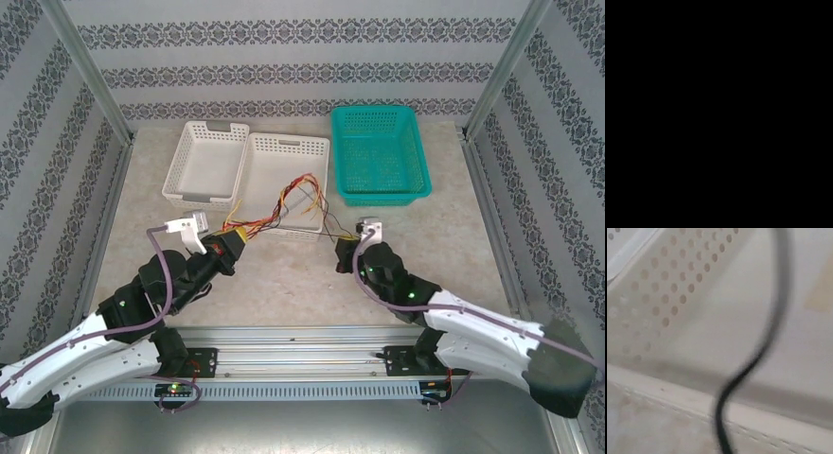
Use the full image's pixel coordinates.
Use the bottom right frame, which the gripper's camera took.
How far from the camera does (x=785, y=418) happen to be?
7.19 inches

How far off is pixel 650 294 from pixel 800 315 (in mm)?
133

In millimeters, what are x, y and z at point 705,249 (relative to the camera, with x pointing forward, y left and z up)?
(408, 13, 90)

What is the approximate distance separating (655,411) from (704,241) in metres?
0.173

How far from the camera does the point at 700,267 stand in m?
0.406

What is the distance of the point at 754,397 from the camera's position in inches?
11.97

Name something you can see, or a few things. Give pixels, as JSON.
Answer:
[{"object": "black cable", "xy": [782, 283]}]

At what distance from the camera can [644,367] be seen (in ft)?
1.211

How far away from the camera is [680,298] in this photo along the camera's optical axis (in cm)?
39.2

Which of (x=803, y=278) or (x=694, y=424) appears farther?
(x=803, y=278)

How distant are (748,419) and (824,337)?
14.0 cm

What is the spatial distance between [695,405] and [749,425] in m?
0.037

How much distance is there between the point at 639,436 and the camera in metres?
0.336

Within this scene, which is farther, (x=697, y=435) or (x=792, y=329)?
(x=792, y=329)

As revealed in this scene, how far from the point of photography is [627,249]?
56.9 cm

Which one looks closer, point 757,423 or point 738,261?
point 757,423

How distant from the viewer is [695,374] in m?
0.349

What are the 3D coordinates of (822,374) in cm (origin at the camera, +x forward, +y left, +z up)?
(28.8, -7.5, -2.5)
